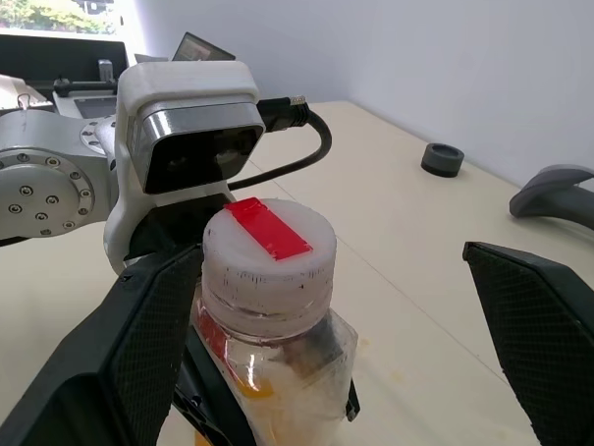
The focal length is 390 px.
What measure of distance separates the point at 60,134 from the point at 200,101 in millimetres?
112

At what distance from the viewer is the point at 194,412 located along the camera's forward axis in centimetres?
12.3

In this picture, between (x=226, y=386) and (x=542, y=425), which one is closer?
(x=542, y=425)

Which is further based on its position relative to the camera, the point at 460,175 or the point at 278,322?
the point at 460,175

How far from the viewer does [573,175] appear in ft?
1.624

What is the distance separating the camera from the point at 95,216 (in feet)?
0.689

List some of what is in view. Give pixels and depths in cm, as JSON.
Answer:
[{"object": "cap", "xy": [268, 253], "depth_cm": 10.9}]

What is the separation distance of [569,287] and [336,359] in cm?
7.5

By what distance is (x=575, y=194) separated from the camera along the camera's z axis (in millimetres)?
506

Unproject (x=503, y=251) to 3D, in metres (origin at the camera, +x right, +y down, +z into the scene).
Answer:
(0.047, 0.007, 0.089)

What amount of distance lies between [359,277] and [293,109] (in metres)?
0.265

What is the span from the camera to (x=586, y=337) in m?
0.062

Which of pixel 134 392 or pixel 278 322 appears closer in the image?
pixel 134 392

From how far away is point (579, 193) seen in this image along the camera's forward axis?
50.5cm

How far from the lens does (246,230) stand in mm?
121

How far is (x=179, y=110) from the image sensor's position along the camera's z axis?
115 millimetres

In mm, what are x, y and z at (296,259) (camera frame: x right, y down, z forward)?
(0, 10, 107)
